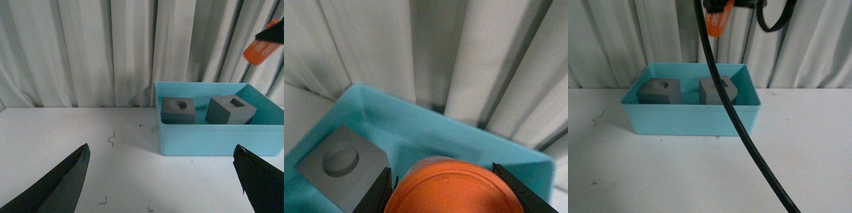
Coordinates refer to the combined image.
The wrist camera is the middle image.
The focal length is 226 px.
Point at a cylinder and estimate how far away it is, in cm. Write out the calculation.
Position in the image: (454, 206)
Edges: (386, 204), (520, 204)
Size in the image = 520 - 386 = 134 px
Actual size: about 4.3 cm
Depth = focal length * actual size / size in the image = 226 * 4.3 / 134 = 7.3 cm
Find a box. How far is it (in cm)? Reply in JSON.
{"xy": [404, 119], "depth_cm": 36.6}
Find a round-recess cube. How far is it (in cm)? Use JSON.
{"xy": [340, 164], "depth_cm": 31.1}
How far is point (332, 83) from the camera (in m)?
0.410
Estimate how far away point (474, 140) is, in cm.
31.5
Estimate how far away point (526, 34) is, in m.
0.201
